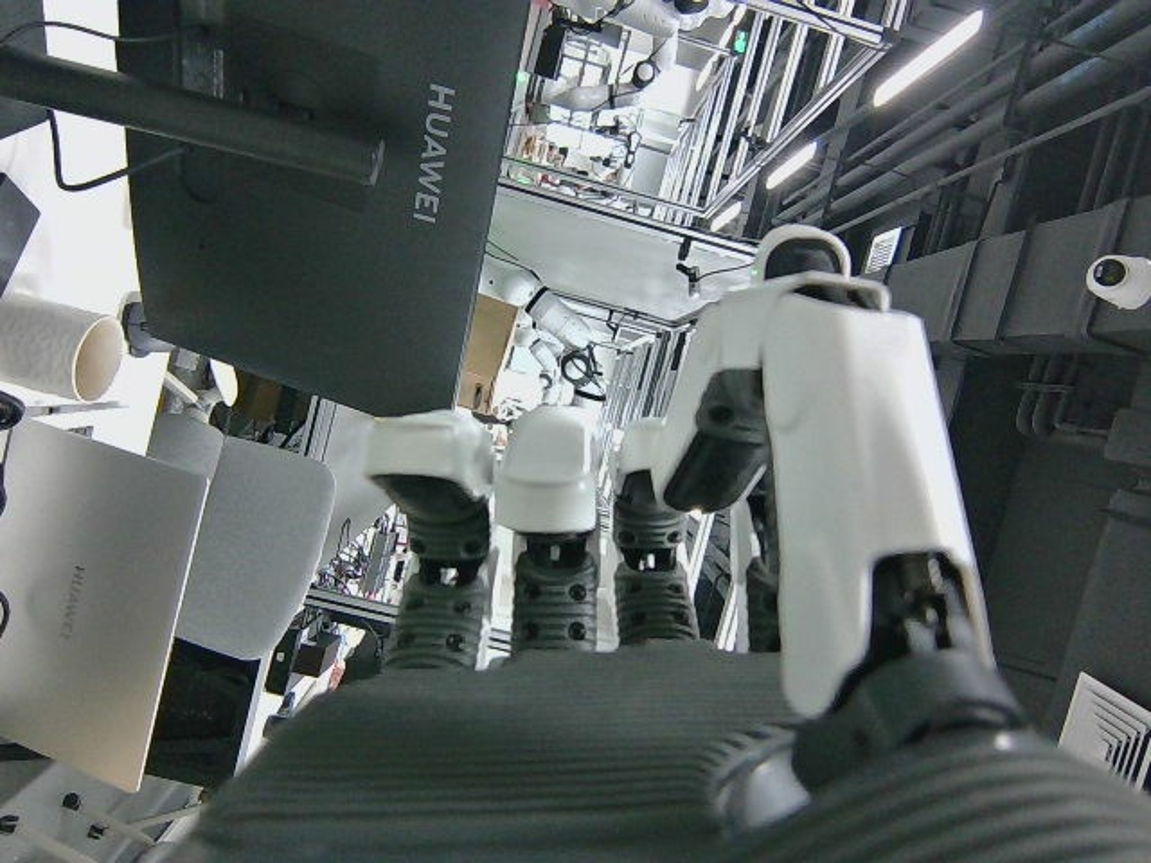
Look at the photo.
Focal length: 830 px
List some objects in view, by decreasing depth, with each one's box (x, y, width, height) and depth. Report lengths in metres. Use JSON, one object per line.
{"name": "grey chair", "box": [147, 414, 188, 246], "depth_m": 1.737}
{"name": "silver Huawei laptop", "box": [0, 421, 207, 370], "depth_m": 0.792}
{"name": "white paper cup", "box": [0, 295, 124, 106], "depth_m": 0.729}
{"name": "black Huawei monitor", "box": [119, 0, 410, 415], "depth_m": 0.724}

